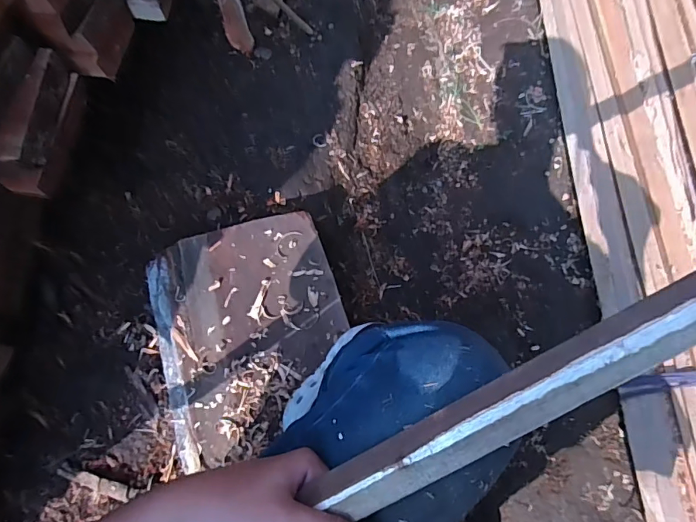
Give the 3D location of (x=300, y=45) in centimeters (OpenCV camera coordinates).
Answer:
(-11.0, -50.1, 109.3)

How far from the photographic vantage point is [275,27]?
111.2 centimetres

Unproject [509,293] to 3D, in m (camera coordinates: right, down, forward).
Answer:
(0.333, 0.067, 0.949)

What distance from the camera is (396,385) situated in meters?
0.306

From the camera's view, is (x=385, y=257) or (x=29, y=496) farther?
(x=385, y=257)

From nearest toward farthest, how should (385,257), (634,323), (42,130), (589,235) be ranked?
(634,323) → (42,130) → (589,235) → (385,257)

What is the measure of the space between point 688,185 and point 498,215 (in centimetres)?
34.6

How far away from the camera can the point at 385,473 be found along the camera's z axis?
0.257m

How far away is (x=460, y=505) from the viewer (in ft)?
0.960

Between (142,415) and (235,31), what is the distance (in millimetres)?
844

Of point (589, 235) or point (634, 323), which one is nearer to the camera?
point (634, 323)

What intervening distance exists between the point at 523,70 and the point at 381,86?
1.094 feet

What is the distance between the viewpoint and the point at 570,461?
2.664 feet

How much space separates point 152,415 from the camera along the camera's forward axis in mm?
806

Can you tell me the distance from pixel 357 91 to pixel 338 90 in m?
0.049

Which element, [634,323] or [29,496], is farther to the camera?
[29,496]

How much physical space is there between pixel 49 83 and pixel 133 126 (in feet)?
0.866

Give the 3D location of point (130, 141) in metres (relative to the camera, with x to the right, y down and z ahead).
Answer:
(-0.436, -0.239, 0.931)

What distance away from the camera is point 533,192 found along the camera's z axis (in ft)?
3.249

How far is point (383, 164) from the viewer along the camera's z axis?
3.601 ft

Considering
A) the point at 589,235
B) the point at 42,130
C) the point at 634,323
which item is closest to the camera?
the point at 634,323

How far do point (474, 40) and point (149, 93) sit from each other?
78.8 centimetres

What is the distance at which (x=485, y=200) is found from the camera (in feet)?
3.392
